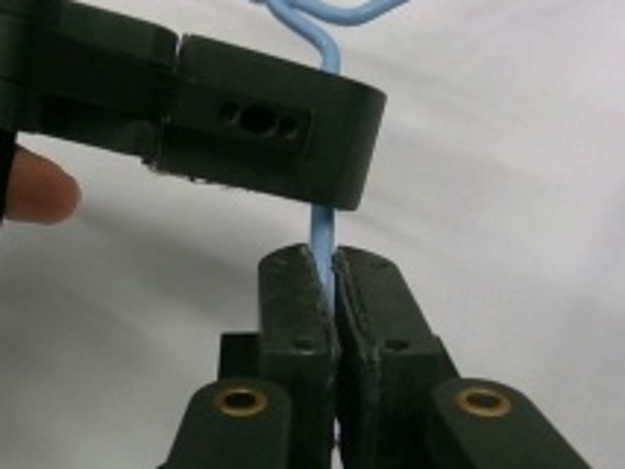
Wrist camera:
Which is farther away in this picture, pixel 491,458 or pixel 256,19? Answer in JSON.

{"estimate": "pixel 256,19"}

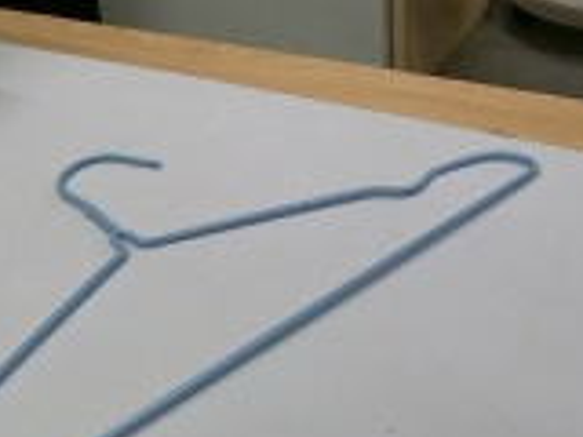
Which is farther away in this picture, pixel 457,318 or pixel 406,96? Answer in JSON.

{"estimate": "pixel 406,96"}

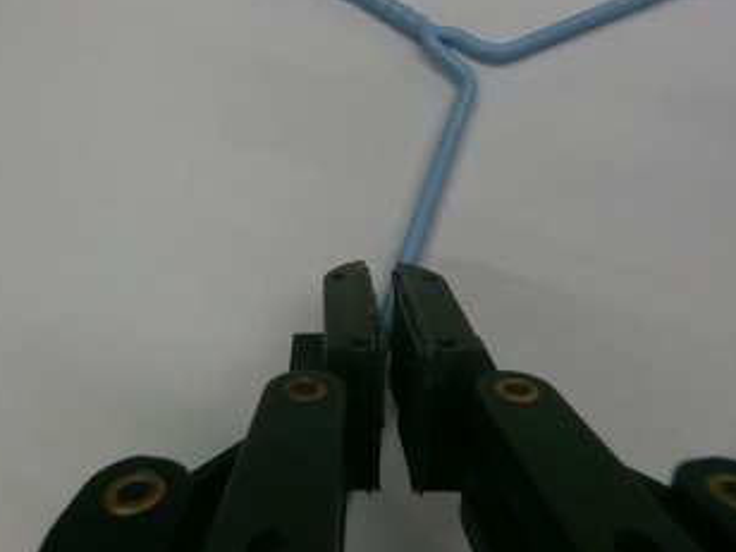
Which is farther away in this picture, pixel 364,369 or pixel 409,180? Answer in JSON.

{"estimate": "pixel 409,180"}

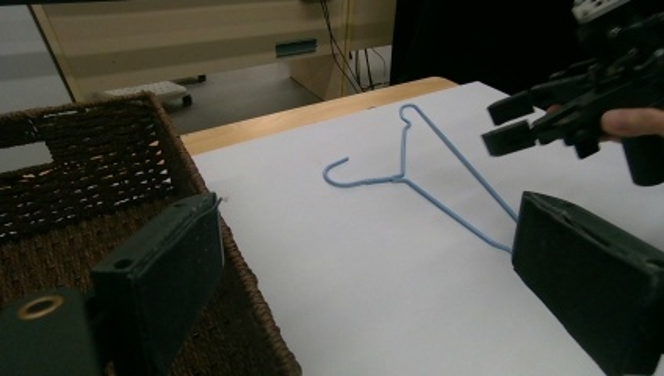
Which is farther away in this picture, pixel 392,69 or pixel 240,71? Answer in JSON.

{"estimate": "pixel 240,71"}

